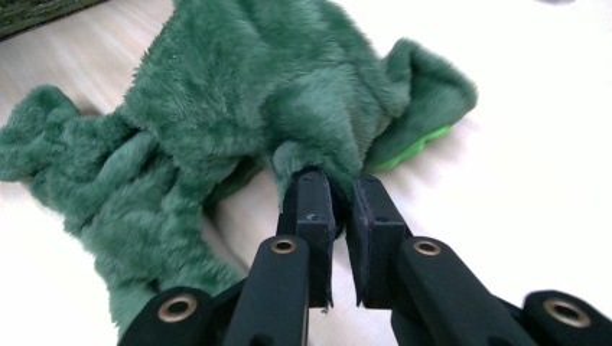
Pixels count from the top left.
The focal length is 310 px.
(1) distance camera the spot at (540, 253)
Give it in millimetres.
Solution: 165mm
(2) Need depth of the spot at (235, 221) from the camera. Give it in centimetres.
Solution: 18.0cm
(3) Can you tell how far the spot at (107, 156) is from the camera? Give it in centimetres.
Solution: 17.5cm
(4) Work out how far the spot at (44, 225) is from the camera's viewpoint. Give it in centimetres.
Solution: 18.3cm
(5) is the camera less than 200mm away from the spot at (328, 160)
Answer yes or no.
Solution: yes
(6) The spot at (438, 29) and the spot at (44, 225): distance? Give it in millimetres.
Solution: 322mm
